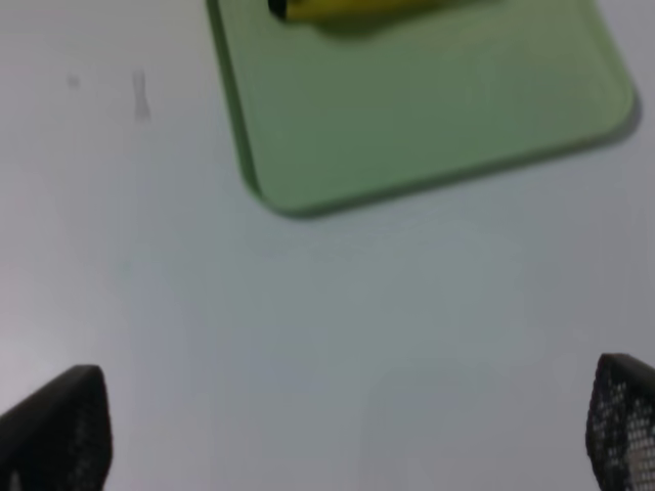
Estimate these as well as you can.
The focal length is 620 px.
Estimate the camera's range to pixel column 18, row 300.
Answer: 393 mm
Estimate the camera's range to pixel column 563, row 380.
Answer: 362 mm
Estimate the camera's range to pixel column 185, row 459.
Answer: 354 mm
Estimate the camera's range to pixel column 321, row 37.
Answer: 453 mm
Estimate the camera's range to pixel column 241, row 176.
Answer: 414 mm
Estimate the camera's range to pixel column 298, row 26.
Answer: 457 mm
